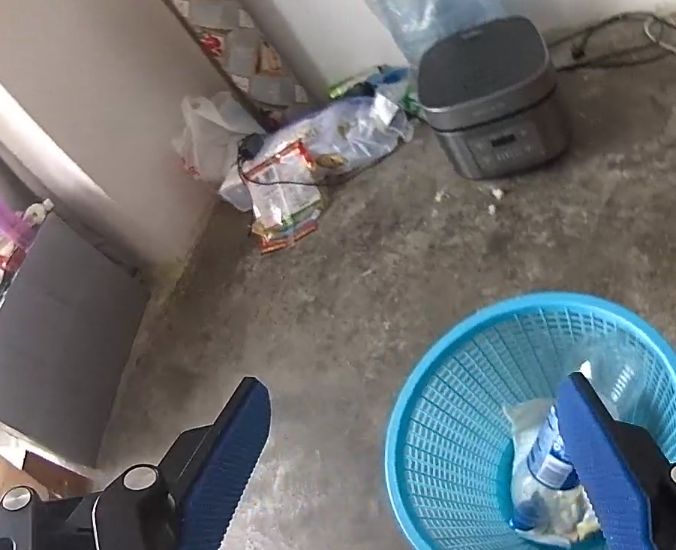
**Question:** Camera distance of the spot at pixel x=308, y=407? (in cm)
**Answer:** about 74.6 centimetres

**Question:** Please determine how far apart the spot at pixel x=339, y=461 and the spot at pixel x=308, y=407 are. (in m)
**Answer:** about 0.121 metres

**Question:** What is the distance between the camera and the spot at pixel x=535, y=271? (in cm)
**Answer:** about 64.0 centimetres

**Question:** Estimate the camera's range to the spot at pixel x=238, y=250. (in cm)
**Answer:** about 116.0 centimetres

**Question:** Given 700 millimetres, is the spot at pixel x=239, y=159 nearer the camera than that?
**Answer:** no

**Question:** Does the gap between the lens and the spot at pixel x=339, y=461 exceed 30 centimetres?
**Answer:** yes

